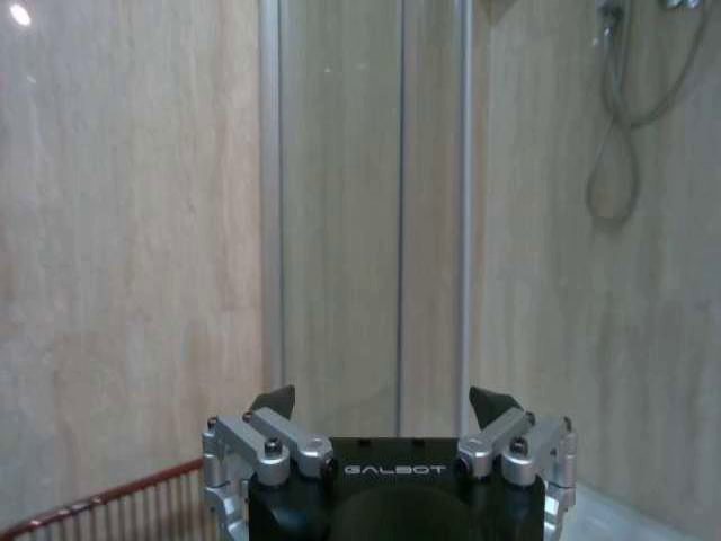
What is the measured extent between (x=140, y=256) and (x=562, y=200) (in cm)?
108.9

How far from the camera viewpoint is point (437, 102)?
1.138m

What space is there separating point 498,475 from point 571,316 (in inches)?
43.13

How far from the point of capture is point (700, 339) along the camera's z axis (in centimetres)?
86.6

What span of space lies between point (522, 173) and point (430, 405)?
2.090ft

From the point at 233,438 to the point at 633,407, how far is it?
3.754 feet

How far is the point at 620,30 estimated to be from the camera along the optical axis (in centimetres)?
97.4

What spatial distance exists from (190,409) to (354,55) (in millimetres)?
591

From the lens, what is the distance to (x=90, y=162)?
60.8 centimetres

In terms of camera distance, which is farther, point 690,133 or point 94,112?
point 690,133

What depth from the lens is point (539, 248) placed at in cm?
114.0

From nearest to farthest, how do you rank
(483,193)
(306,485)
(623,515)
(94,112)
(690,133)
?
(306,485) < (94,112) < (690,133) < (623,515) < (483,193)

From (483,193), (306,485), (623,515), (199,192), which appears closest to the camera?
(306,485)

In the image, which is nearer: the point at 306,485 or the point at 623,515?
the point at 306,485

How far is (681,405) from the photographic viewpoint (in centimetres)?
89.6

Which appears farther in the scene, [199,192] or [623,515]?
[623,515]

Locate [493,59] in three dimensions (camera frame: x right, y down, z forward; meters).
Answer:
(0.437, -0.544, 1.244)

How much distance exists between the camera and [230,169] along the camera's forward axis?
751 millimetres

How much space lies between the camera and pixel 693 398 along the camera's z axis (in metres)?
0.878

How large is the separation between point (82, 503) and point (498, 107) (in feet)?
4.329

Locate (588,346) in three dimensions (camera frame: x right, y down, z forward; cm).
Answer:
(63.7, 15.7, 104.3)

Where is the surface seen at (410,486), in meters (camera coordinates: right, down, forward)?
(0.016, 0.054, 0.125)

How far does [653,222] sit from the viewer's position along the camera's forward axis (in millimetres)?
925
